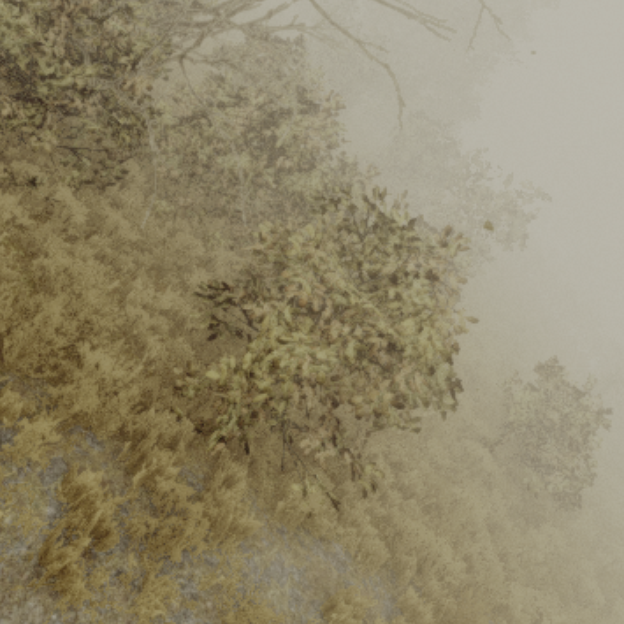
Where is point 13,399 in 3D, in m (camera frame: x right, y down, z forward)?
(-2.44, 0.67, 4.77)

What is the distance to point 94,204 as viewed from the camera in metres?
7.27

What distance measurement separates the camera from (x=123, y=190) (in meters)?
7.96

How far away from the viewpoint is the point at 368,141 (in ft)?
86.9

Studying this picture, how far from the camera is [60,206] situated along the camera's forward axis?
6.64m

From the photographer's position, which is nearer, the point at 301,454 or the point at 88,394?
the point at 88,394

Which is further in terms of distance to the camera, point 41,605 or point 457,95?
point 457,95

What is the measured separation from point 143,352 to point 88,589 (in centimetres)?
263

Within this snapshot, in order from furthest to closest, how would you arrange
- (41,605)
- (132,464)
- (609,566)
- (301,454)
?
(609,566)
(301,454)
(132,464)
(41,605)

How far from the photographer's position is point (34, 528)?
14.8 ft

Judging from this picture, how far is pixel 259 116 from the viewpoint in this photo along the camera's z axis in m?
9.01

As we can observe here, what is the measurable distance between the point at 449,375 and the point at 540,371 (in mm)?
5667

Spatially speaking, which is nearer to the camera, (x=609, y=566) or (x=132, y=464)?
(x=132, y=464)

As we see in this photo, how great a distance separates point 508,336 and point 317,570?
46.6 feet

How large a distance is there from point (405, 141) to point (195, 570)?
699 inches

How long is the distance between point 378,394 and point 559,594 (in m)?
6.18

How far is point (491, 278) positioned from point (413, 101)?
29.2 ft

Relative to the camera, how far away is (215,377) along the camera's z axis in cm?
547

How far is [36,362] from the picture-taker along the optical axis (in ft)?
17.1

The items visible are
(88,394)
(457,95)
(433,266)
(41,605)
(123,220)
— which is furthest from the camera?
(457,95)

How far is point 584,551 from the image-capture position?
38.0ft

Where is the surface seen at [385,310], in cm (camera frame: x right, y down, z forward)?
(82, -7, 636)
